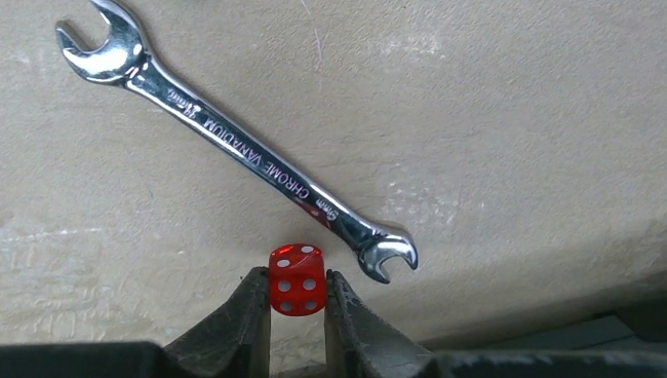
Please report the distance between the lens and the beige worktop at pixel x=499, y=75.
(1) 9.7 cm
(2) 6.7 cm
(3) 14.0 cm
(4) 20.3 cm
(3)

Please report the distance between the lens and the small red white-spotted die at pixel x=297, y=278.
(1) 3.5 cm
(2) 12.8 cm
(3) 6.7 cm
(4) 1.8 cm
(2)

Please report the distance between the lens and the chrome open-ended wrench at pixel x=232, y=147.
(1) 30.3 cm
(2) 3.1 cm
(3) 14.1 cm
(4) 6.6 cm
(3)

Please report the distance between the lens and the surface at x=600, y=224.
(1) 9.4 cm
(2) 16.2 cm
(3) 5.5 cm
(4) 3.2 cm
(2)

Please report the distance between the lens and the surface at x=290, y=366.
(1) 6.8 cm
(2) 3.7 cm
(1)

